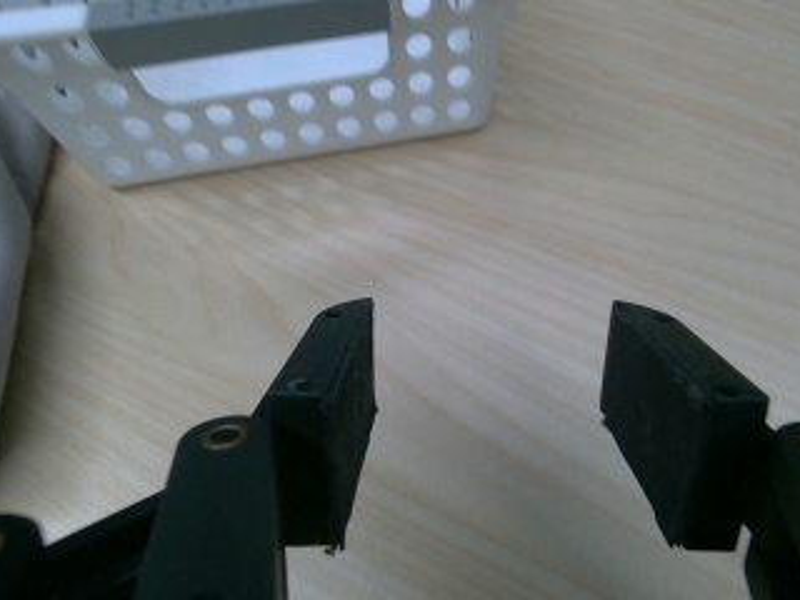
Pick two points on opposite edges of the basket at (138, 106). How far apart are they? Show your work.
Actual size: about 15.5 cm
Edges: (8, 93), (491, 93)
Apparent size = 491 - 8 = 483 px
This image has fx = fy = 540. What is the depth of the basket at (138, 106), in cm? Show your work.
Depth = focal length * actual size / apparent size = 540 * 15.5 / 483 = 17.3 cm
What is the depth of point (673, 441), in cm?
7.6
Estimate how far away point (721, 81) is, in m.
0.235
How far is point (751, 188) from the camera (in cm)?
20.4
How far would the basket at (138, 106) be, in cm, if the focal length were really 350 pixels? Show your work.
Depth = focal length * actual size / apparent size = 350 * 15.5 / 483 = 11.2 cm
